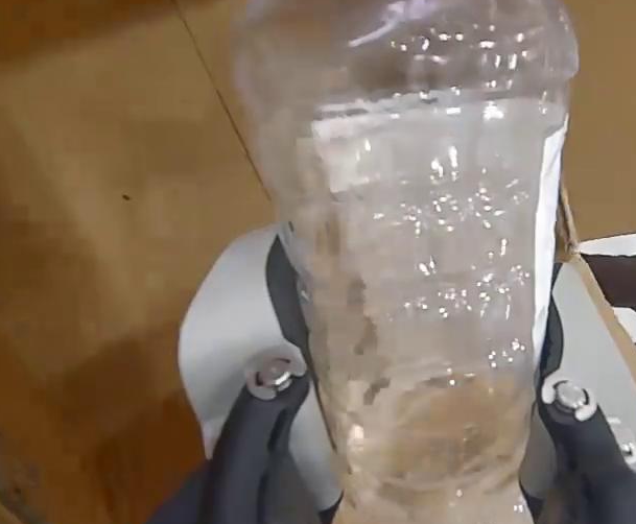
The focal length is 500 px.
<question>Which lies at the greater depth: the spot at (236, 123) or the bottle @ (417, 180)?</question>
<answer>spot at (236, 123)</answer>
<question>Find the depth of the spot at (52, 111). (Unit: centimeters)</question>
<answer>31.2</answer>
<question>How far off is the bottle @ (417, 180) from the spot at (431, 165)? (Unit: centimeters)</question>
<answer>0.3</answer>
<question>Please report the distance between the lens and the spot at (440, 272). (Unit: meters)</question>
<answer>0.089</answer>
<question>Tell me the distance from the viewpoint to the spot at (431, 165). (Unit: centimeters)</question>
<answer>8.1</answer>
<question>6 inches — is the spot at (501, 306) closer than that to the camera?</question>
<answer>Yes</answer>
